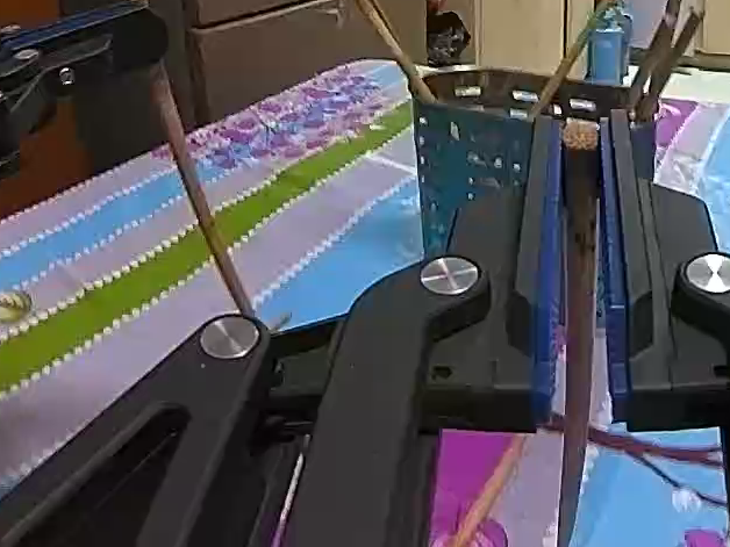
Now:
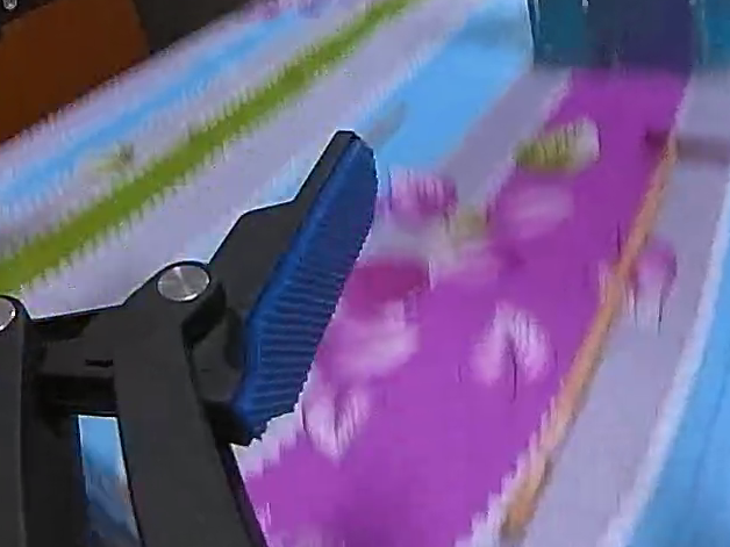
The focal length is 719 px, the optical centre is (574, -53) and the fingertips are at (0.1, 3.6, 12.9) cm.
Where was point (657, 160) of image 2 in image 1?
[515, 429]
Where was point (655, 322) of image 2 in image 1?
out of view
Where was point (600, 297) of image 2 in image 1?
out of view
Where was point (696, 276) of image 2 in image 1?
out of view
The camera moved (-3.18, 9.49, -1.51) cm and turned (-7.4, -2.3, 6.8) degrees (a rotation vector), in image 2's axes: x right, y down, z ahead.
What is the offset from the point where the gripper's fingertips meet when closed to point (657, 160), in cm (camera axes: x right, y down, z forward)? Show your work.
Match in image 1: (515, 429)
Lens distortion: too large to triangulate
Estimated depth ≈ 34.5 cm
Right of the camera ≈ 4.1 cm
Down from the camera ≈ 10.6 cm
Offset = (right, down, depth) - fingertips = (4.1, 10.6, 34.5) - (0.1, 3.6, 12.9) = (4.0, 7.0, 21.6) cm
Would the fingertips close on that exact spot? no
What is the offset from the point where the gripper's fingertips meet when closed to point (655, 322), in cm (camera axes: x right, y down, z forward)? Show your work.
Match in image 1: out of view, so can't triangulate
Estimated depth ≈ 23.8 cm
Right of the camera ≈ 3.0 cm
Down from the camera ≈ 13.8 cm
Offset = (right, down, depth) - fingertips = (3.0, 13.8, 23.8) - (0.1, 3.6, 12.9) = (2.9, 10.2, 10.9) cm
Would the fingertips close on that exact spot? no
